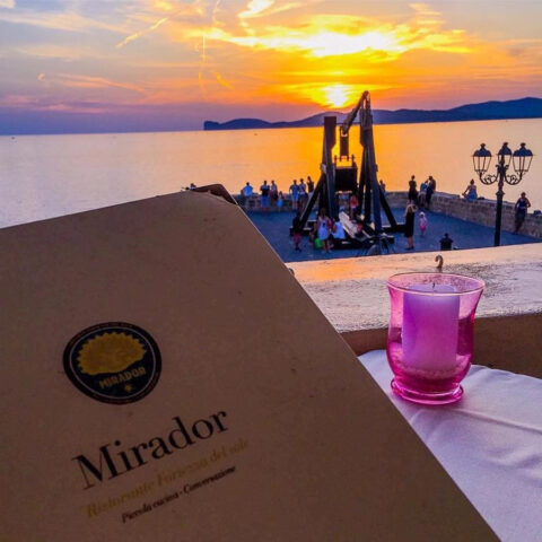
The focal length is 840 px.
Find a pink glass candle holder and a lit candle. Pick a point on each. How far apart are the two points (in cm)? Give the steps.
Pink glass candle holder: at (431, 334), depth ≈ 74.9 cm
Lit candle: at (430, 328), depth ≈ 74.8 cm
Offset across the image ≈ 0.6 cm
Depth offset = 74.9 - 74.8 = 0.1 cm
Straight-line distance = √(offset across the image² + depth offset²) = √(0.6² + 0.1²) = 0.6 cm
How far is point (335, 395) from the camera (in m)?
0.66
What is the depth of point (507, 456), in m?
0.71
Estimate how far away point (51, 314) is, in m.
0.65
